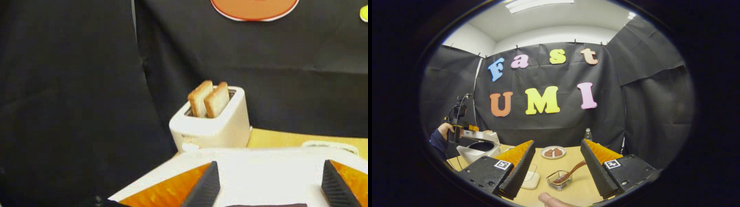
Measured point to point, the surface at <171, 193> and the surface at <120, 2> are sixty-seven centimetres apart.
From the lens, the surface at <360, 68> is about forty-three centimetres away.
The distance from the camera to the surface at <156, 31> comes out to seventy centimetres.
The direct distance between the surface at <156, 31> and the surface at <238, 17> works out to twenty-nine centimetres.
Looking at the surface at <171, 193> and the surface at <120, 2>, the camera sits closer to the surface at <171, 193>.
